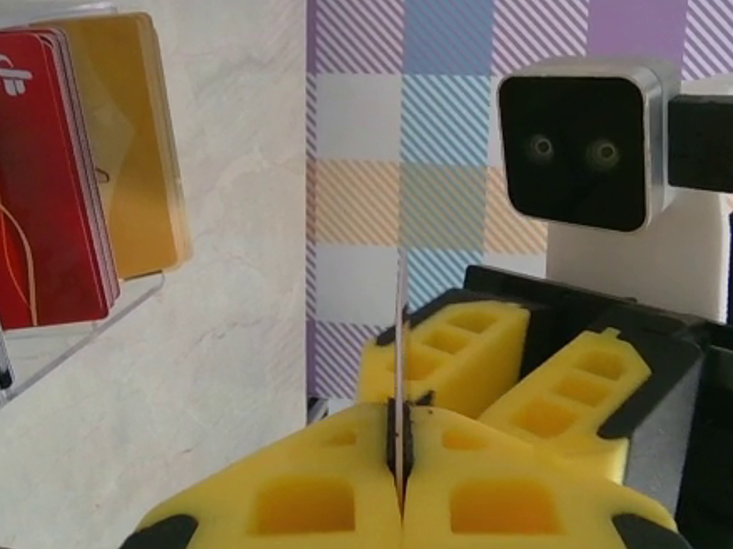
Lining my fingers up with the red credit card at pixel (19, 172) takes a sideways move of 4 inches left.
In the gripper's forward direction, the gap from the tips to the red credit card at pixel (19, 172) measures 4 inches.
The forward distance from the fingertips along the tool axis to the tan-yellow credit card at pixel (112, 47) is 5 inches.
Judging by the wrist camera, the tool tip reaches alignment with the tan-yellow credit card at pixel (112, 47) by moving up.
